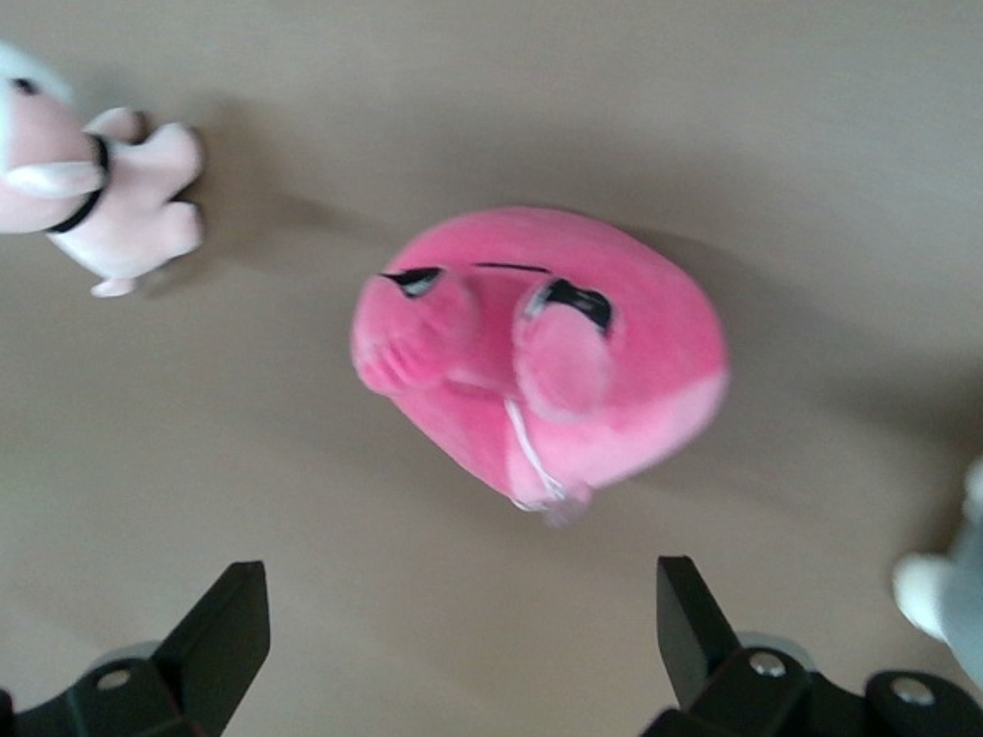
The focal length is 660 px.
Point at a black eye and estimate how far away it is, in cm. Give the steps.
Position in the image: (561, 291)
Endpoints: (539, 295), (611, 312)
Size in pixels = √((611 − 539)² + (312 − 295)²) = 74 px
Real size ≈ 2.7 cm
Distance = focal length × real size ÷ size in pixels = 660 × 2.7 ÷ 74 = 24.1 cm
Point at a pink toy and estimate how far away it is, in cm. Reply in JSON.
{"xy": [549, 351], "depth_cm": 22.5}
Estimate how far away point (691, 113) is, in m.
0.361
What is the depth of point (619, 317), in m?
0.256
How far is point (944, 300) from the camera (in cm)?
33.8
